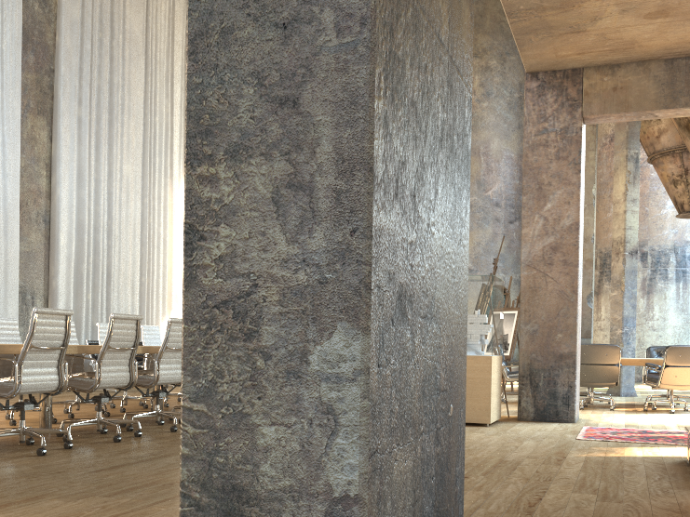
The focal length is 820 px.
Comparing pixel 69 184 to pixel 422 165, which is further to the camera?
pixel 69 184

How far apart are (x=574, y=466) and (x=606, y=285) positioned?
56.7 feet

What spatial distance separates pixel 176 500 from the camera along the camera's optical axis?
12.9 ft

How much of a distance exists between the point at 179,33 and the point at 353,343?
17214 millimetres

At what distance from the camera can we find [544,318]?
29.8ft

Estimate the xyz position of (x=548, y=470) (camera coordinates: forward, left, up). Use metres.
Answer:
(5.26, -1.33, -1.38)

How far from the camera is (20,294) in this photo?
42.5ft

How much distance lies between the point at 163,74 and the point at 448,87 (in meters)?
15.5

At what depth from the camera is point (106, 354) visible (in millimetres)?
6401

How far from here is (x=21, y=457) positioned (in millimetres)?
5302

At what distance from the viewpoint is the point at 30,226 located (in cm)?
1327

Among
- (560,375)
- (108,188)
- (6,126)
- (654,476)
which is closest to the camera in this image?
(654,476)

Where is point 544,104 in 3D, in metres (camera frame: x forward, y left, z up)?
(9.35, -2.18, 1.66)

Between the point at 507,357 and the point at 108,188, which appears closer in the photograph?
the point at 507,357

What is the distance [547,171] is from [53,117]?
28.3 ft

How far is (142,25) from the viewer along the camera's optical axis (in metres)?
16.5

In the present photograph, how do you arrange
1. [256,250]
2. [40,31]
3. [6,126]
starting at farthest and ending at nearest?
[40,31], [6,126], [256,250]

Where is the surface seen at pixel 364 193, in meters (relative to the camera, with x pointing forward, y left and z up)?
(1.73, -0.04, 0.13)

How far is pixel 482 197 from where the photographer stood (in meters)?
23.4

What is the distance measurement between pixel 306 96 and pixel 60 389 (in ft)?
15.6

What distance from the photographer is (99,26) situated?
1513 cm

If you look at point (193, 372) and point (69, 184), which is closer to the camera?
point (193, 372)

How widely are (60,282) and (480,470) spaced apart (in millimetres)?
10210
